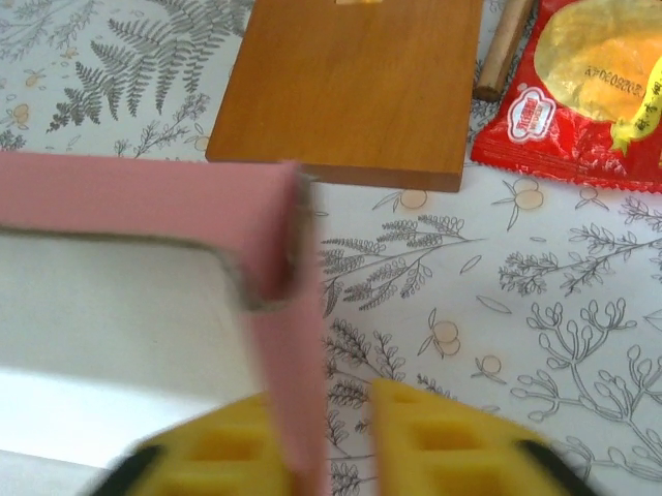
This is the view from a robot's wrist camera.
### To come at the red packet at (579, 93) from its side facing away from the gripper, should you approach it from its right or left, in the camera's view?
right

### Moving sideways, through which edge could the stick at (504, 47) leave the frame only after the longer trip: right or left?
left

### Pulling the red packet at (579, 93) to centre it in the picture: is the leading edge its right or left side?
left

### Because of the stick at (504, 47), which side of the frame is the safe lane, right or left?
left

